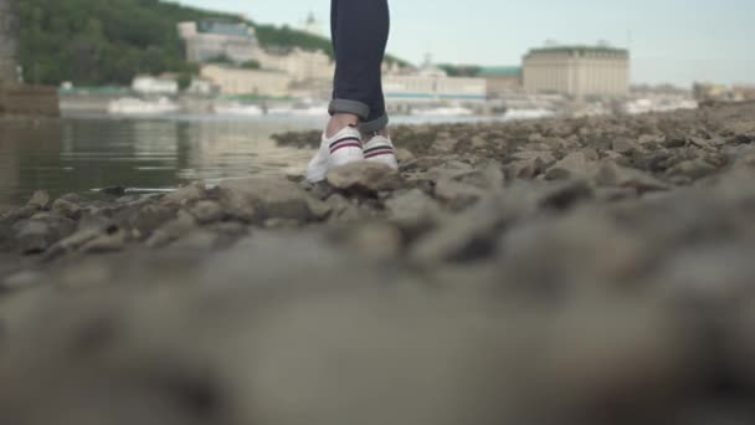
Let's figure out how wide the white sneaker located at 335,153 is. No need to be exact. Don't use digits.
ten centimetres

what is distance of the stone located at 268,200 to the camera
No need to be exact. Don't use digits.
three hundred six centimetres

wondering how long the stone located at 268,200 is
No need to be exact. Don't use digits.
twenty-eight centimetres

